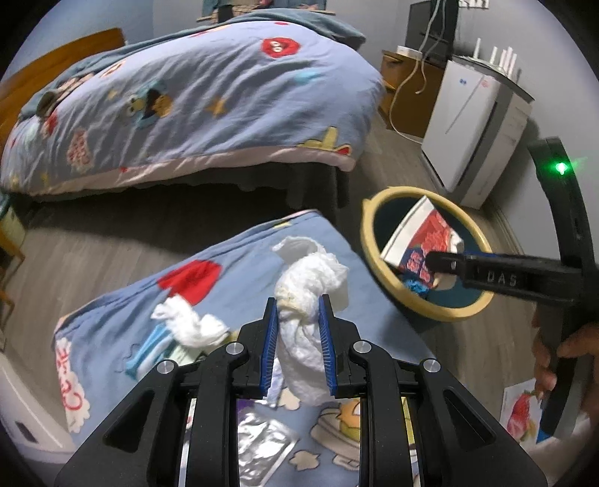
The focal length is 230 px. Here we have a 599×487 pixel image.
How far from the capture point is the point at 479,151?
0.597 meters

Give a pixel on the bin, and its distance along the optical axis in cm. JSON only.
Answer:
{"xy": [371, 240], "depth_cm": 30.7}

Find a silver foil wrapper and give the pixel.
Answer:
(262, 450)

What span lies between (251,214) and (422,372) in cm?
66.6

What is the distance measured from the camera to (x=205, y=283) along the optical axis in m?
0.285

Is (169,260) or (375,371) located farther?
(169,260)

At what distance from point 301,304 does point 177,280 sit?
0.229 meters

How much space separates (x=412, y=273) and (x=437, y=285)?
26 mm

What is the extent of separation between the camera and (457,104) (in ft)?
2.044

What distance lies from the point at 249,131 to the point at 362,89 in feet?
0.655

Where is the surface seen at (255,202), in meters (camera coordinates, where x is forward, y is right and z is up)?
(0.716, -0.140, 0.144)

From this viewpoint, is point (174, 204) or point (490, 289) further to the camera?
point (174, 204)

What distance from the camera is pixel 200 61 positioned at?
0.326 meters

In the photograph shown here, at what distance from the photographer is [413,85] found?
926 millimetres

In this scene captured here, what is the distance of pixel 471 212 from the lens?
0.793 metres

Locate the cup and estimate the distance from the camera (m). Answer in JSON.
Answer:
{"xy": [419, 240], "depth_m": 0.196}

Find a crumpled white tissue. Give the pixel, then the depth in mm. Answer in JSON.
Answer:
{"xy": [309, 285], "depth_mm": 120}

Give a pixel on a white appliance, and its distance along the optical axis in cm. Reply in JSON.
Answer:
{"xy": [472, 131], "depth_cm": 57.3}

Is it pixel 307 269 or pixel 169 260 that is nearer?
pixel 307 269

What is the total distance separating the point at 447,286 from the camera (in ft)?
0.586

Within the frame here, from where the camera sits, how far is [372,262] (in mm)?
293

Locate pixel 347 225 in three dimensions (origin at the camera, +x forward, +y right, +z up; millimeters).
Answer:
(662, 141, 64)
